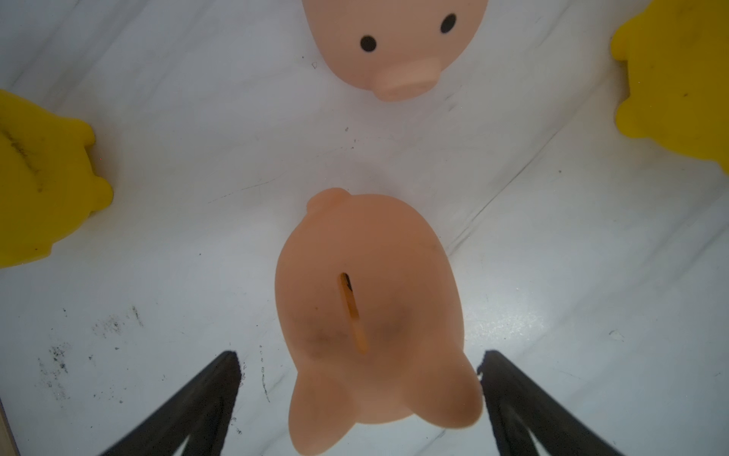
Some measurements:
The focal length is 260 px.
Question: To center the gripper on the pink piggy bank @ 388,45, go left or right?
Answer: right

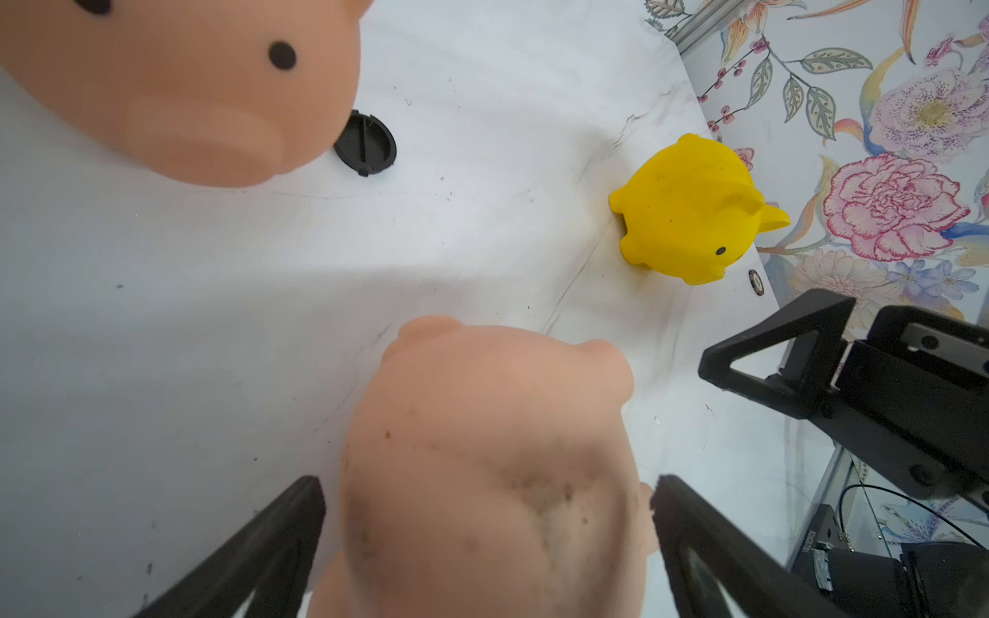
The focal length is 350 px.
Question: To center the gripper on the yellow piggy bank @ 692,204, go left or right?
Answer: right

